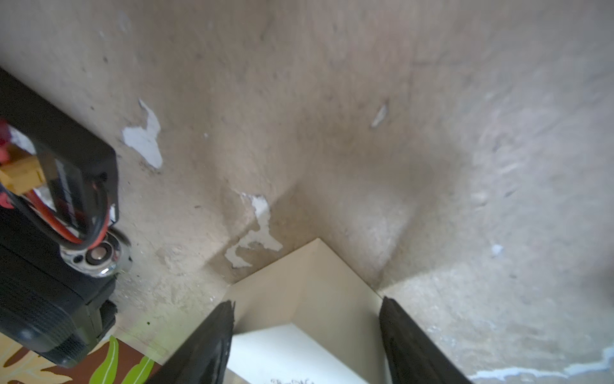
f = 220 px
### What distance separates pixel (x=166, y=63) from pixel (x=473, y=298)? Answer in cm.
14.5

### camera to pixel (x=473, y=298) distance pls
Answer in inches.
3.5

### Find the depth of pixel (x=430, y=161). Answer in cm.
6.5

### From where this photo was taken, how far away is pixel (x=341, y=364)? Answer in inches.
3.0

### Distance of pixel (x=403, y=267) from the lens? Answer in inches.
3.6

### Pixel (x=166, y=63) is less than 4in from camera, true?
yes

